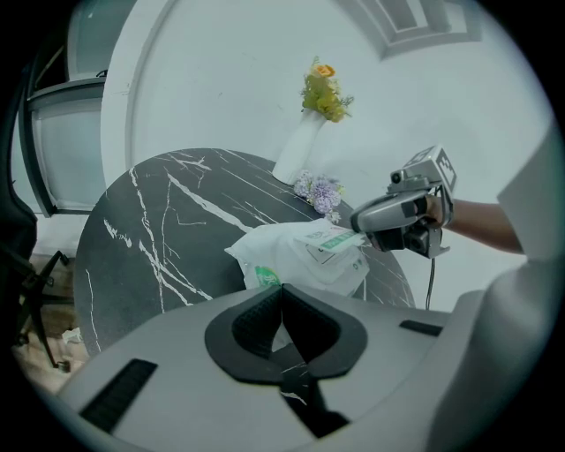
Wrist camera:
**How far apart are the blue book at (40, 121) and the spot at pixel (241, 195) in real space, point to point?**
I can't answer that: there isn't a blue book in the photo.

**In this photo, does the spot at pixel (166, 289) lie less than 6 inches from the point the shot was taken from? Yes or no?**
yes

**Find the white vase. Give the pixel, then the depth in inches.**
(296, 154), 15.0 inches

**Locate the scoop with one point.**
There isn't a scoop in this view.

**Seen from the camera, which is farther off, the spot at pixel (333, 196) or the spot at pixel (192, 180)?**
Probably the spot at pixel (333, 196).

